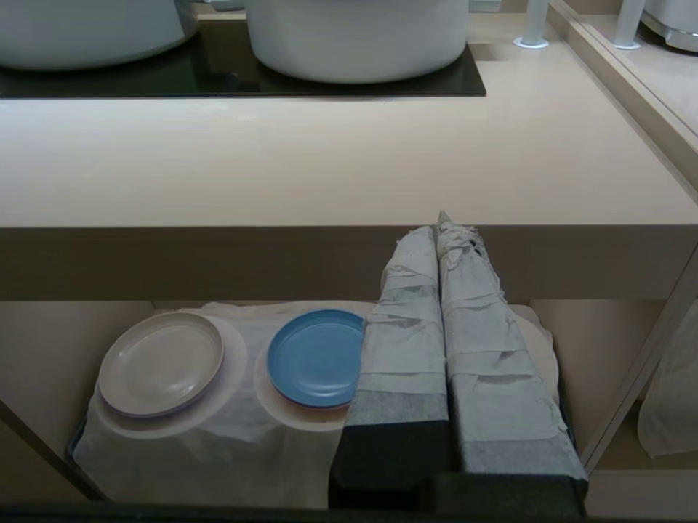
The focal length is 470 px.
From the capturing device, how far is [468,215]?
38.8 centimetres

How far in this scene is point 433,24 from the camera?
1.879ft

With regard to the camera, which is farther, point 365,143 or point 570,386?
point 570,386

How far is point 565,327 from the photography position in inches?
28.77

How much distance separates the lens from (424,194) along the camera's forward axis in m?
0.415

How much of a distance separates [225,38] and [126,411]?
595 mm

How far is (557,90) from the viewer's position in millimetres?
575

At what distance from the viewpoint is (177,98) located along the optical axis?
61.0 cm

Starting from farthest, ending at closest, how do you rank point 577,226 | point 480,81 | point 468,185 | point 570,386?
point 570,386
point 480,81
point 468,185
point 577,226

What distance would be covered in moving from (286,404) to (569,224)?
20.44 inches

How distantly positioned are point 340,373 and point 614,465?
45.7 centimetres

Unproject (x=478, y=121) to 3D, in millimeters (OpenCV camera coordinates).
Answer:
(148, -159, 519)

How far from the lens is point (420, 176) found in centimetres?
43.9

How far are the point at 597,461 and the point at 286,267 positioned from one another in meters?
0.567

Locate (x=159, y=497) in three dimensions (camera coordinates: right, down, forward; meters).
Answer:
(-0.278, 0.349, 0.717)

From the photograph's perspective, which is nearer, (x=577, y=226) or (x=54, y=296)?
(x=577, y=226)

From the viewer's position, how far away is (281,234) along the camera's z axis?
0.401m

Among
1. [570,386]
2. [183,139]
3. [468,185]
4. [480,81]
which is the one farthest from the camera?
[570,386]

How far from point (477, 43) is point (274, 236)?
1.733 ft

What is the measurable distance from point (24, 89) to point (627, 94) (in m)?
0.767

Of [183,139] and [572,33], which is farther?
[572,33]

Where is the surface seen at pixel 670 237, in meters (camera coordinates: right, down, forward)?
(0.275, -0.020, 0.372)

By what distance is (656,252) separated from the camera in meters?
0.385
